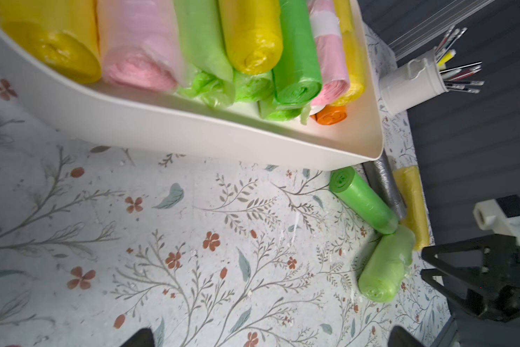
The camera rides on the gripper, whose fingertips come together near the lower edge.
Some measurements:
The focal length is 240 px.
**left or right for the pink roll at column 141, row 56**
Left

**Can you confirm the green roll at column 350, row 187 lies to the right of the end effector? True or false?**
True

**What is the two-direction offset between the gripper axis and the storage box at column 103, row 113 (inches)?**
Left by 3 in and up by 3 in

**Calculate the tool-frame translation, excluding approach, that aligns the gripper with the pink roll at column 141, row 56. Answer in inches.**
Left by 3 in and up by 4 in

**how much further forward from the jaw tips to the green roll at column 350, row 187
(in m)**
0.24 m

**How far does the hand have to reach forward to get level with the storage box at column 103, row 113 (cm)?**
6 cm

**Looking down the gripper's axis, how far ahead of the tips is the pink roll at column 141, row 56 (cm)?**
11 cm

